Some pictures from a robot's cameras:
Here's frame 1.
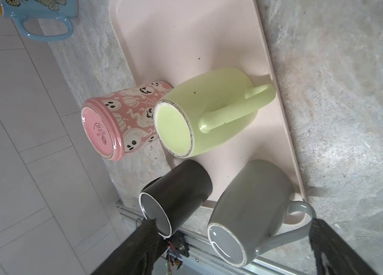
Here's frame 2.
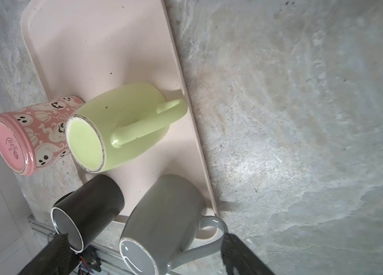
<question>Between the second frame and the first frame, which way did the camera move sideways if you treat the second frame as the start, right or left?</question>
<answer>left</answer>
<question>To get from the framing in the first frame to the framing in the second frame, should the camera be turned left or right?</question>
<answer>right</answer>
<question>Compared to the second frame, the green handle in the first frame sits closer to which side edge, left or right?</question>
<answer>right</answer>
